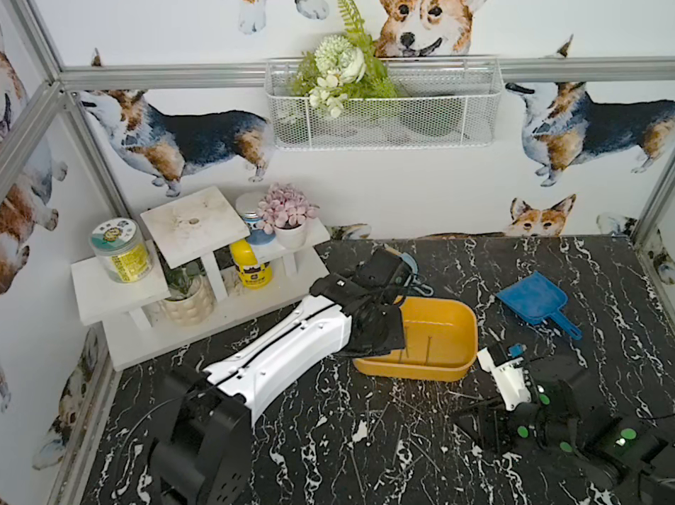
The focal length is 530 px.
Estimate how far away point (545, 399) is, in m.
0.63
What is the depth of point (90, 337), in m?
1.06
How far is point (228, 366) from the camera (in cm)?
52.7
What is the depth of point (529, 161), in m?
1.12
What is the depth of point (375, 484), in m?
0.88
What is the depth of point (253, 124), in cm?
103.9
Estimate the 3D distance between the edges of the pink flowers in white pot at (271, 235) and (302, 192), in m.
0.09
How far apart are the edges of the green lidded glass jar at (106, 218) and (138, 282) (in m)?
0.12
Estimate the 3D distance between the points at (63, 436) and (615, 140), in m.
1.22
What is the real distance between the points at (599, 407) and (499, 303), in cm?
51.2
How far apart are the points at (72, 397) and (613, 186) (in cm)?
119.3
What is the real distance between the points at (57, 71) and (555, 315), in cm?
103.2
